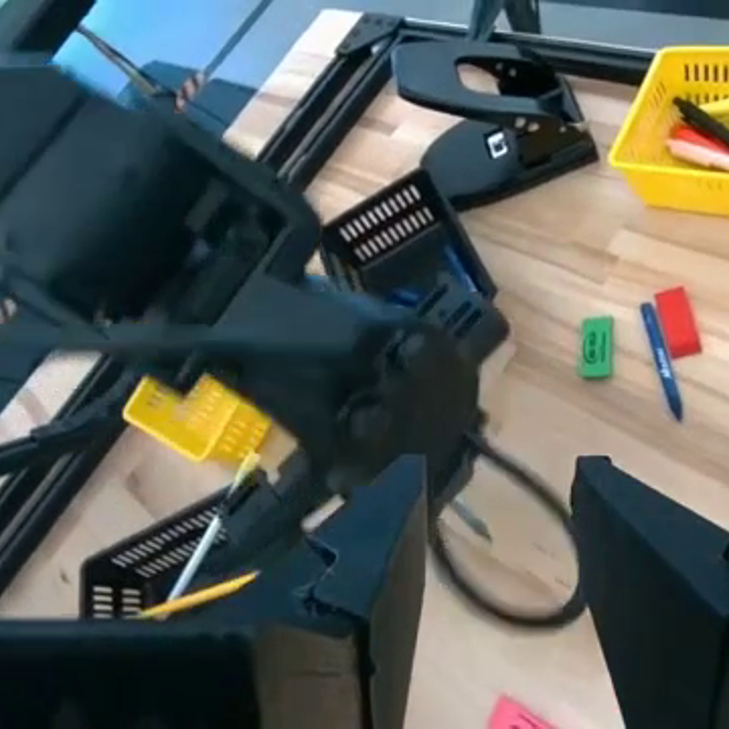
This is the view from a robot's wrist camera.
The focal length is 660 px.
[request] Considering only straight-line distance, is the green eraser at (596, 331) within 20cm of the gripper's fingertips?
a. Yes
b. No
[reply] b.
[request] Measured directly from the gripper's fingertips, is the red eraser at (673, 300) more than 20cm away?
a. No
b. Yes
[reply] b.
